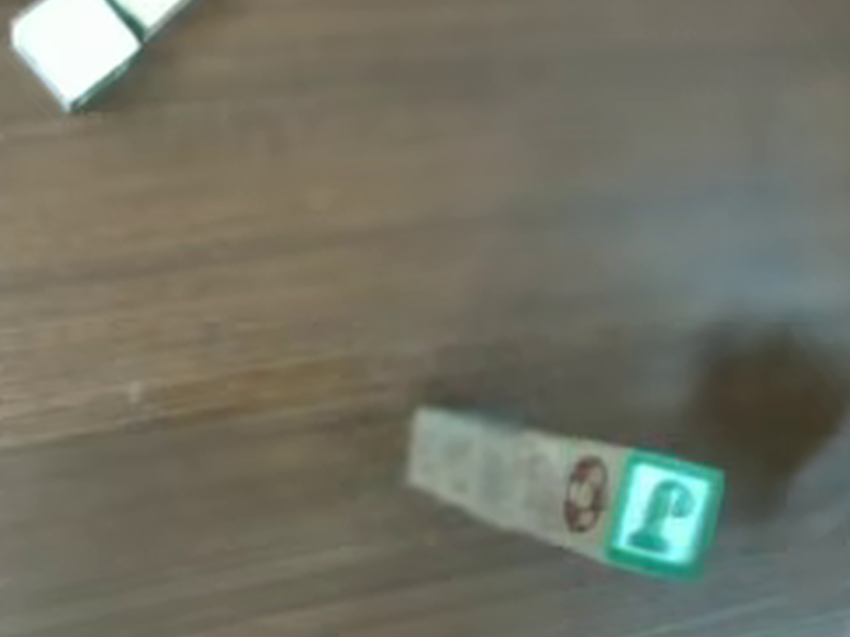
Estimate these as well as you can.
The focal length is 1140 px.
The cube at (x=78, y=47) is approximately 0.033 metres in width.
